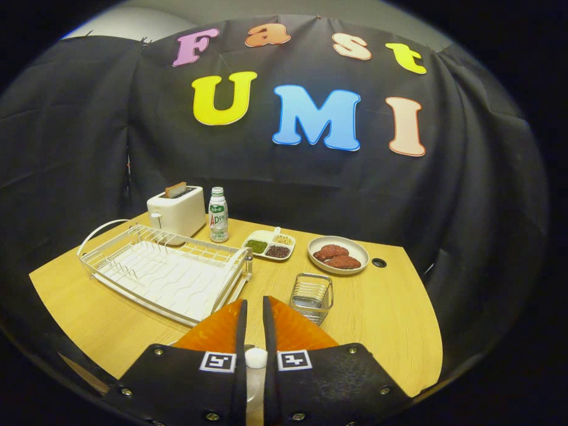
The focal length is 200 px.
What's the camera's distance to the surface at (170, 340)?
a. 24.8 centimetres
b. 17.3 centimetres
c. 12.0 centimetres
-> a.
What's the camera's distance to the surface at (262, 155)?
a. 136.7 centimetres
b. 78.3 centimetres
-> b.
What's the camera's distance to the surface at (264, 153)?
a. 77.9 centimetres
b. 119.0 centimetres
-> a.
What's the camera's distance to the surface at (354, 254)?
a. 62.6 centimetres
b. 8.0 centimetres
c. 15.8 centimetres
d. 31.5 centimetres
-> a.
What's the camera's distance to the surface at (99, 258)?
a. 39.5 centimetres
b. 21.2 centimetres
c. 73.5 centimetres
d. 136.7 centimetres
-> a.
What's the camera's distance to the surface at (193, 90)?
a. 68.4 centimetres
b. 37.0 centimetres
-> a.
